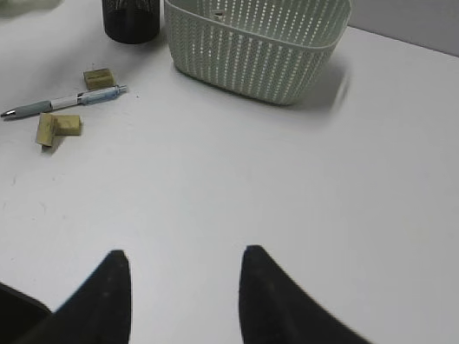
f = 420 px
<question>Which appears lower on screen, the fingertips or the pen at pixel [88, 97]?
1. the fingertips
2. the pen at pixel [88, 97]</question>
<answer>1</answer>
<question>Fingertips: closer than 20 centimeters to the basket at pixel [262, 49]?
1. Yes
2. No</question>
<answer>2</answer>
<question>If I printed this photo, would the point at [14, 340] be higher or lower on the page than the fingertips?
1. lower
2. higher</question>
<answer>1</answer>
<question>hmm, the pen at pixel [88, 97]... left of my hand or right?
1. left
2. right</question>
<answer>1</answer>
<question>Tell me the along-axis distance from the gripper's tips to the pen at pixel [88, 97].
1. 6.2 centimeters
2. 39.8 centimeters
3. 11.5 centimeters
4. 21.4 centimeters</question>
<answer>2</answer>
